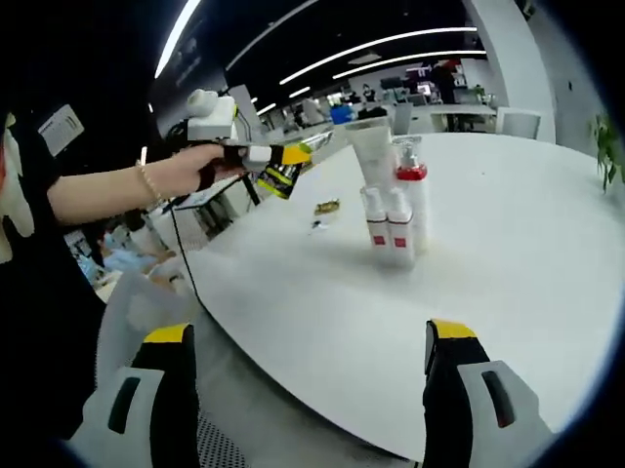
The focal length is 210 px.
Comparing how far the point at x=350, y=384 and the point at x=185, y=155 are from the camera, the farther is the point at x=185, y=155.
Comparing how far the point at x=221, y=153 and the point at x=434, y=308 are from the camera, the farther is the point at x=221, y=153.
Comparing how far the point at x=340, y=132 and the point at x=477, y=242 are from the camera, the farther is the point at x=340, y=132.
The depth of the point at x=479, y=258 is 22.2 centimeters.
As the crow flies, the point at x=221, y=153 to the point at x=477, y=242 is 40.1 centimeters.
